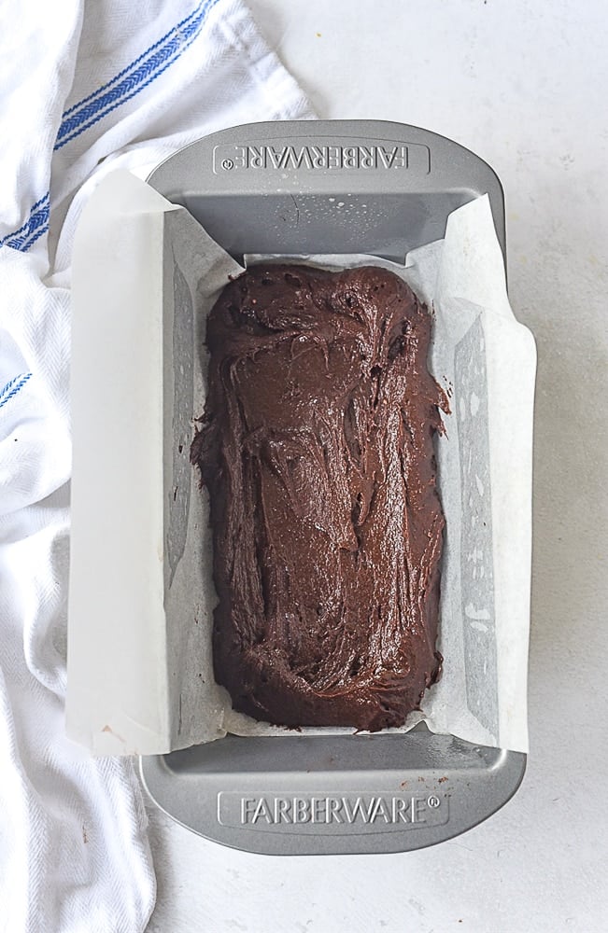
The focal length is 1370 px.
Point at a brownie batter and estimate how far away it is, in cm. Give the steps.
Position in the image: (322, 496)
Edges: (315, 269), (330, 724)
Span in the image = √((330 − 315)² + (724 − 269)²) = 455 px
Real span ≈ 19.7 cm
Distance = focal length × real span ÷ span in the image = 1370 × 19.7 ÷ 455 = 59.3 cm
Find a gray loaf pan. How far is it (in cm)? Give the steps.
Position in the image: (332, 770)
Edges: (320, 120), (332, 848)
Span in the image = √((332 − 320)² + (848 − 120)²) = 728 px
Real span ≈ 28.5 cm
Distance = focal length × real span ÷ span in the image = 1370 × 28.5 ÷ 728 = 53.6 cm
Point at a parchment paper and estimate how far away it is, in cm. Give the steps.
Position in the image: (179, 504)
Edges: (86, 742), (501, 257)
Span in the image = √((501 − 86)² + (742 − 257)²) = 638 px
Real span ≈ 25.6 cm
Distance = focal length × real span ÷ span in the image = 1370 × 25.6 ÷ 638 = 55.0 cm
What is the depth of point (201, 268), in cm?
59.0
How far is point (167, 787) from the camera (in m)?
0.510
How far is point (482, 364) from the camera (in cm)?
55.2
